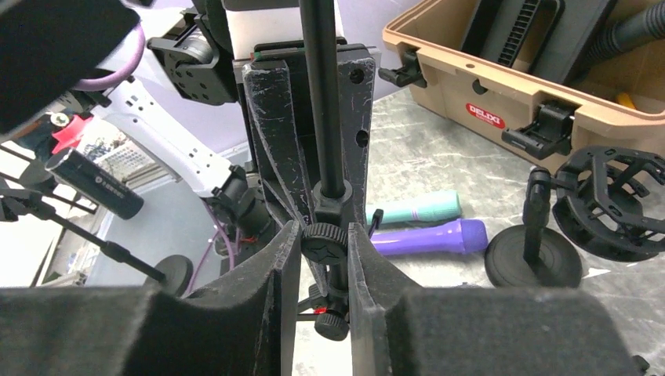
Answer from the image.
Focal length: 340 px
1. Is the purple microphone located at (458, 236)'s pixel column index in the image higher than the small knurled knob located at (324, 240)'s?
yes
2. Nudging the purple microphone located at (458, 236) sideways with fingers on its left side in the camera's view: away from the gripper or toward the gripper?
away from the gripper
